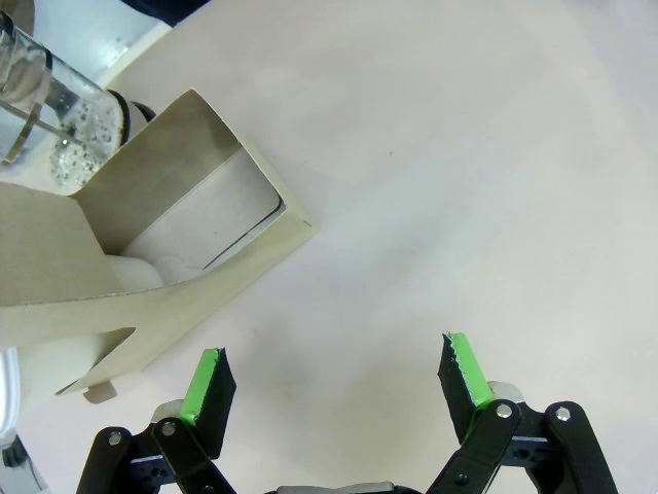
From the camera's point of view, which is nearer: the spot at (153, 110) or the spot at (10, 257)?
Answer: The spot at (10, 257).
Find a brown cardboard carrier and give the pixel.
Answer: (154, 241)
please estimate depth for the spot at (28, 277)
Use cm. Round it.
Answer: 10cm.
